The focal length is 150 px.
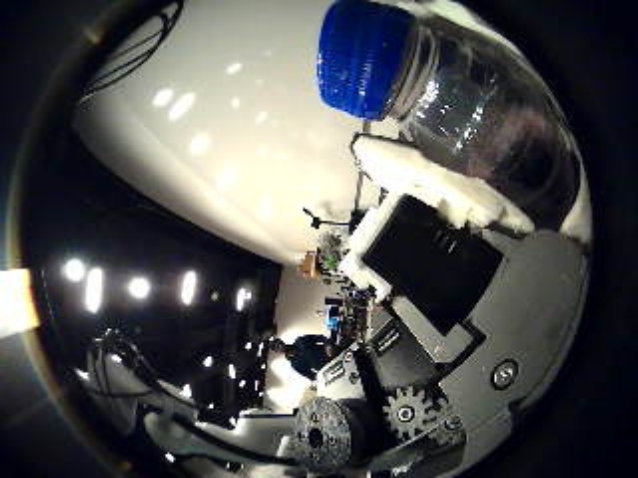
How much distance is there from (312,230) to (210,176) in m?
1.22

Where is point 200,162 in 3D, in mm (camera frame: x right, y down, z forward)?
(-830, -525, 875)

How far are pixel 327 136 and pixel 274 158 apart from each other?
13.75 inches

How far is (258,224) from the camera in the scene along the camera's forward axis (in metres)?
1.99

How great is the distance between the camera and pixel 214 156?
2.678 ft

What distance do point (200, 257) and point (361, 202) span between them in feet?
12.31

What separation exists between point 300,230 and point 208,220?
1589mm

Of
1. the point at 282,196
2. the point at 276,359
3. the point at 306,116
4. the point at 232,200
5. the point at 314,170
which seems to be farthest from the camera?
the point at 276,359

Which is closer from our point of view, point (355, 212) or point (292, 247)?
point (355, 212)

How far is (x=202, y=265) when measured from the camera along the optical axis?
3157 millimetres

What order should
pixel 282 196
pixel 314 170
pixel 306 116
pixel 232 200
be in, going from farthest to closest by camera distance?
pixel 232 200 → pixel 282 196 → pixel 314 170 → pixel 306 116

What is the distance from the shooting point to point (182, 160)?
0.84 meters

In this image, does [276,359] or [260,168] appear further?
[276,359]

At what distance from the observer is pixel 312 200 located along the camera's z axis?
120.1cm

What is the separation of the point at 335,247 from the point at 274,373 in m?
7.05

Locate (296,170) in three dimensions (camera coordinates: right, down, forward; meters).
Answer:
(-0.120, -0.394, 0.889)

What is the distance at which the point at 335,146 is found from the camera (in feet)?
2.20

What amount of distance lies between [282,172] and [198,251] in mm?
3395

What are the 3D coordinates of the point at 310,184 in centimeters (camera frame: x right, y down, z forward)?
(-3.9, -34.3, 100.6)

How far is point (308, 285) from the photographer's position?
20.462 feet

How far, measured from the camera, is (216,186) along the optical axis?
1.18 meters

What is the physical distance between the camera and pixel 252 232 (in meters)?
2.45

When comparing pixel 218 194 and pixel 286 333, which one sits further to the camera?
pixel 286 333
